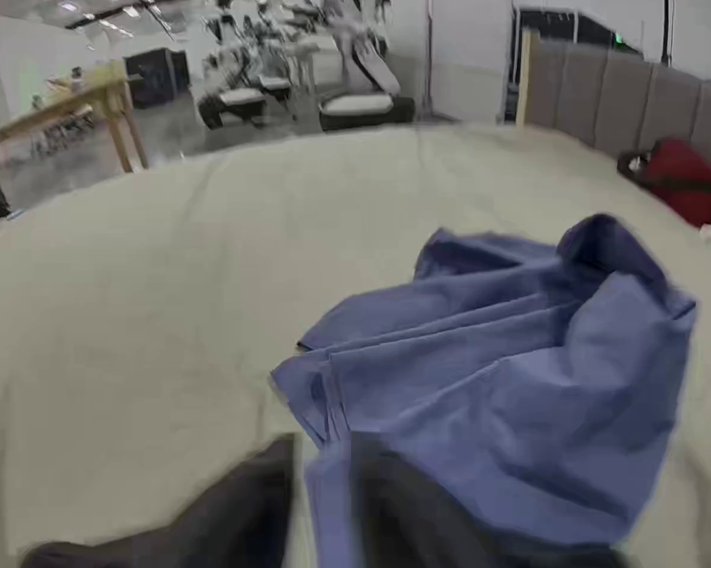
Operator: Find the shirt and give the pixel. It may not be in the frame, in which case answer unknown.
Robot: [494, 389]
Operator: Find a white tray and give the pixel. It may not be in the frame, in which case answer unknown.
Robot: unknown
